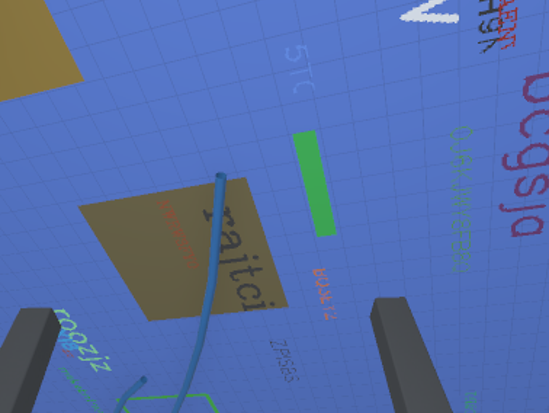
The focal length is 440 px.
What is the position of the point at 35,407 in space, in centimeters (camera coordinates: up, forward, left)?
(-13.1, 28.0, 15.5)

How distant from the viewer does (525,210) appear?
162 millimetres

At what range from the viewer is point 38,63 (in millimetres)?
139

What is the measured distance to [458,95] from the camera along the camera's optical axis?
138 mm

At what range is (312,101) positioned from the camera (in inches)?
5.59

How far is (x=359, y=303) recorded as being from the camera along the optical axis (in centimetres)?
19.9

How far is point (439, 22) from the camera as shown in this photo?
0.125m

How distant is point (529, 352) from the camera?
0.693ft

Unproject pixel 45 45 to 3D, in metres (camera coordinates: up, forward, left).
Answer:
(0.051, 0.136, 0.073)

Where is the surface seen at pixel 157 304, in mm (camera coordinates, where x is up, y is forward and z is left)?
(-47, 209, 56)

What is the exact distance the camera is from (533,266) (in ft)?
0.586

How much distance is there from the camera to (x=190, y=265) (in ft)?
0.628

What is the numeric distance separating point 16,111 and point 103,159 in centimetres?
3.3
